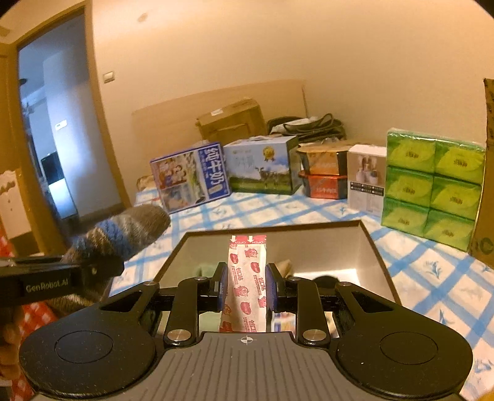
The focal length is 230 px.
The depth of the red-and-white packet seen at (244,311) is 141 millimetres.
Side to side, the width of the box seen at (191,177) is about 276 millimetres.
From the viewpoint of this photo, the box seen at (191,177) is 860 millimetres away.
